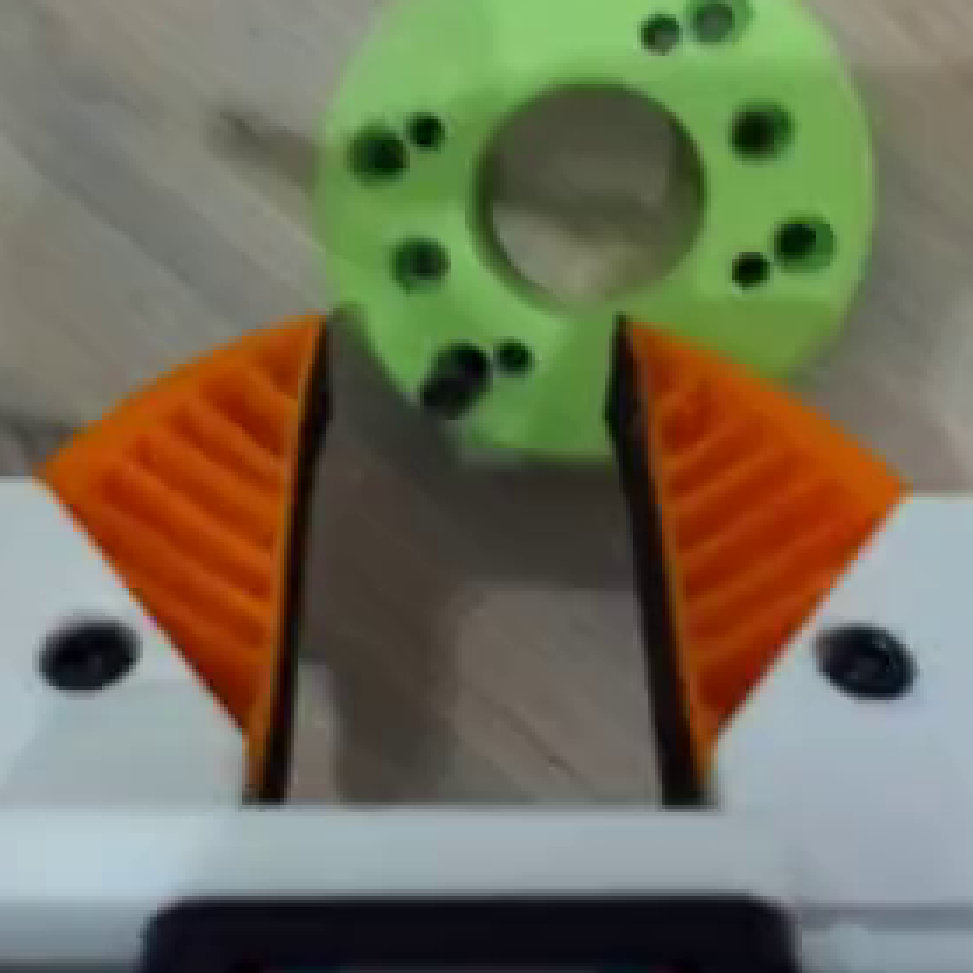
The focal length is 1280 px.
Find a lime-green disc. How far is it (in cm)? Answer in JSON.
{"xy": [582, 1], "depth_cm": 19.9}
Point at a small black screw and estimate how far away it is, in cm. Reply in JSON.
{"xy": [869, 666], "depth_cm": 14.0}
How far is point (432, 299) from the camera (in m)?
0.21
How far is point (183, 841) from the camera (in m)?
0.12
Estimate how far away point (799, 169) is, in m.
0.20
